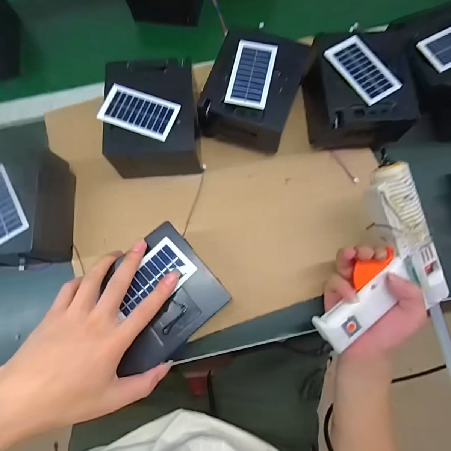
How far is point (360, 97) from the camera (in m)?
0.356
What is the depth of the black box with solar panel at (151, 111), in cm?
39.7
